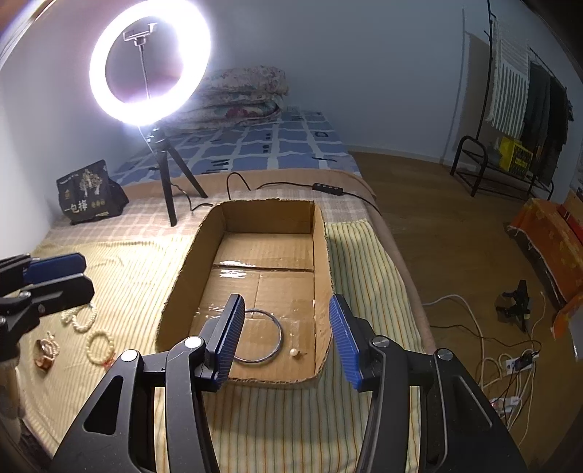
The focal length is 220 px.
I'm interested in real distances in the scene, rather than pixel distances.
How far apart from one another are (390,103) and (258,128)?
1071 millimetres

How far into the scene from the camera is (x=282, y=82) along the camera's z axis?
2.939 feet

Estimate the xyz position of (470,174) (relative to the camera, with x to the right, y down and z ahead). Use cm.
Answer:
(158.9, -58.1, 139.2)

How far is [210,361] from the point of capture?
68mm

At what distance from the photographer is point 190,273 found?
0.268 metres

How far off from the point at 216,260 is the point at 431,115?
189.2 centimetres

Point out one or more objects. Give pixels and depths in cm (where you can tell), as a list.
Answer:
- cardboard box (323,262)
- black bag (89,193)
- thin dark bangle (261,337)
- ring light (149,66)
- bead bracelet (99,346)
- small pearl earring (293,352): 22.6 cm

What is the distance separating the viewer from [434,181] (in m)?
1.291

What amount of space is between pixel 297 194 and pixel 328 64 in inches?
51.58

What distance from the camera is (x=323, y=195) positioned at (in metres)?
0.479

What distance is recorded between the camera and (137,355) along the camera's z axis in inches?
2.44

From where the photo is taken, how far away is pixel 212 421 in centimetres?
17.2

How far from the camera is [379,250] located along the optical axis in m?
0.340

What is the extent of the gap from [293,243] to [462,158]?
2.048m

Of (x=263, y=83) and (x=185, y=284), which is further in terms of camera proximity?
(x=263, y=83)

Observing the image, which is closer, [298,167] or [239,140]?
[298,167]

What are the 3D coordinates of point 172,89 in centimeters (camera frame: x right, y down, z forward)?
(-19.9, -26.7, 28.9)

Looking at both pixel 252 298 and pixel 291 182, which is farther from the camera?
pixel 291 182
